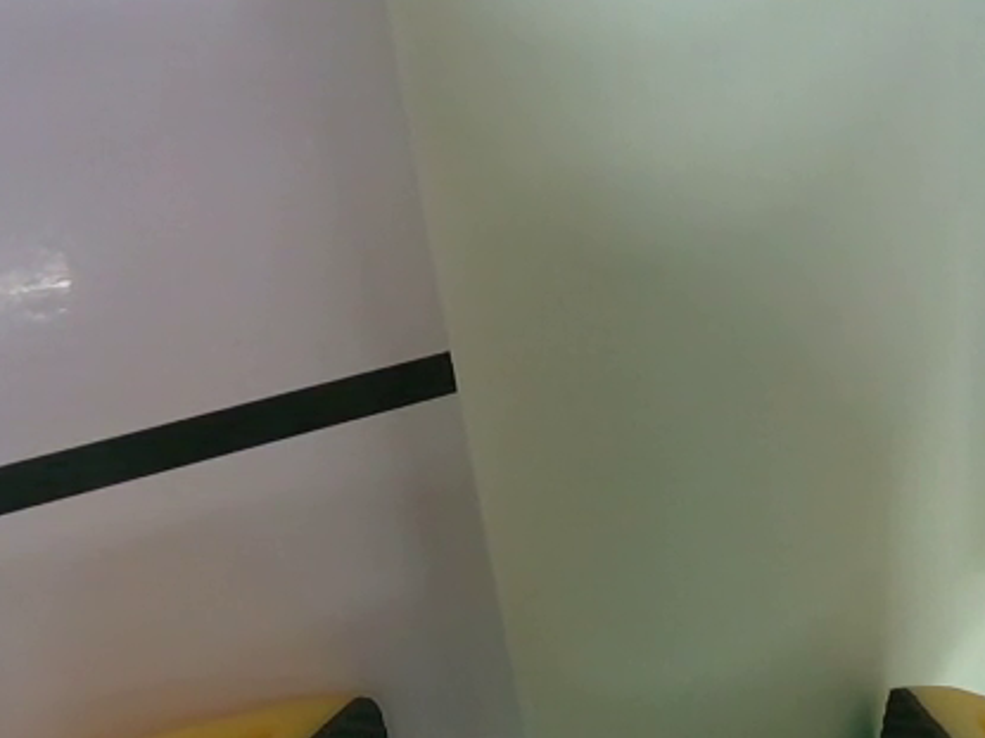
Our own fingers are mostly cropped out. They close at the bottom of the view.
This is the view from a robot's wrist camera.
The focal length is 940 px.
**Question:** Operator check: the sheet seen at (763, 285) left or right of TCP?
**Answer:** Right.

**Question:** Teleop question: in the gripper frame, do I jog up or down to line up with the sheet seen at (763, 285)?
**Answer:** Up.

